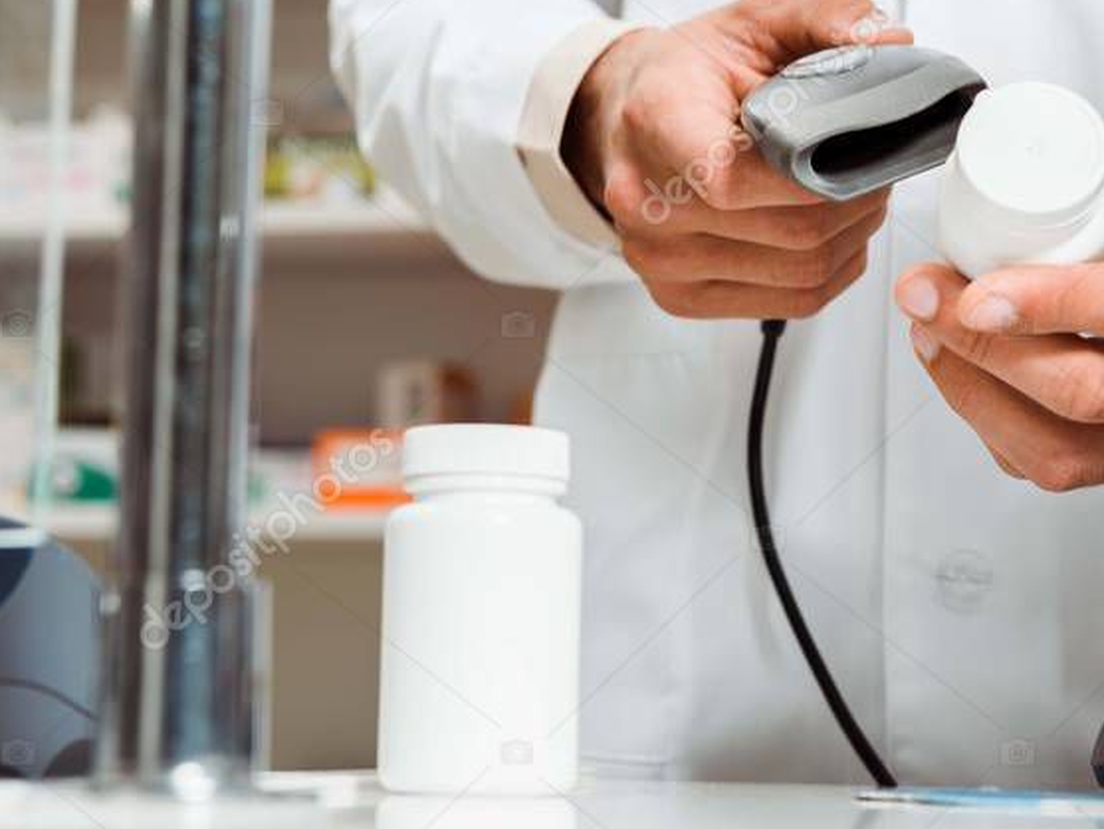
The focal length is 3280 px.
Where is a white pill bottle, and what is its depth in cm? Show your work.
Pixel: (480, 615)
Endpoints: (476, 794), (488, 423)
Apparent size = sqrt((488 - 476)^2 + (794 - 423)^2) = 371 px
Physical size: about 10.9 cm
Depth = focal length * physical size / apparent size = 3280 * 10.9 / 371 = 96.4 cm
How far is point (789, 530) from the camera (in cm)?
123.5
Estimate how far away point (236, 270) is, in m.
0.708
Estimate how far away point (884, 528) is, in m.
1.215
